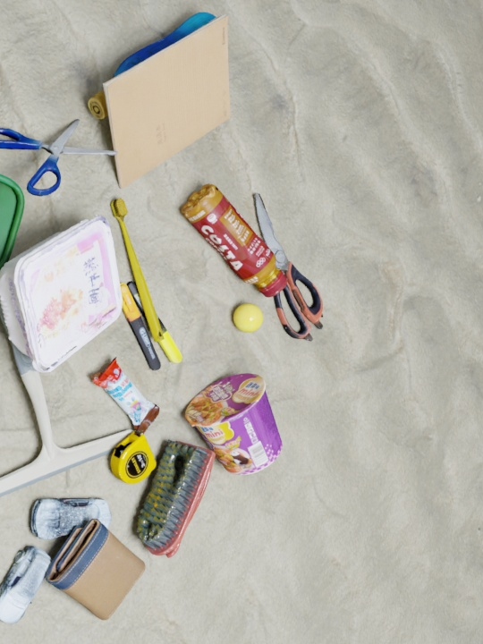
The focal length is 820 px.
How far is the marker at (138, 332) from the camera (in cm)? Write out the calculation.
Opposite edges: (122, 283), (153, 370)
Physical size parallel to the image plane ≈ 11.9 cm
Size in the image = sqrt((153 - 122)^2 + (370 - 283)^2) = 92 px
Depth = focal length * physical size / size in the image = 820 * 11.9 / 92 = 106.1 cm
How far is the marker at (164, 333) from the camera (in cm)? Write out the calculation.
Opposite edges: (130, 281), (178, 363)
Physical size parallel to the image plane ≈ 12.3 cm
Size in the image = sqrt((178 - 130)^2 + (363 - 281)^2) = 95 px
Depth = focal length * physical size / size in the image = 820 * 12.3 / 95 = 106.2 cm
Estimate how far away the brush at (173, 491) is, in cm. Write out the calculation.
Opposite edges: (192, 444), (150, 552)
Physical size parallel to the image plane ≈ 14.6 cm
Size in the image = sqrt((192 - 150)^2 + (552 - 444)^2) = 116 px
Depth = focal length * physical size / size in the image = 820 * 14.6 / 116 = 103.2 cm
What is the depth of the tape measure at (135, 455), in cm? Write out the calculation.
Opposite edges: (132, 432), (132, 484)
Physical size parallel to the image plane ≈ 6.5 cm
Size in the image = 484 - 432 = 52 px
Depth = focal length * physical size / size in the image = 820 * 6.5 / 52 = 102.5 cm
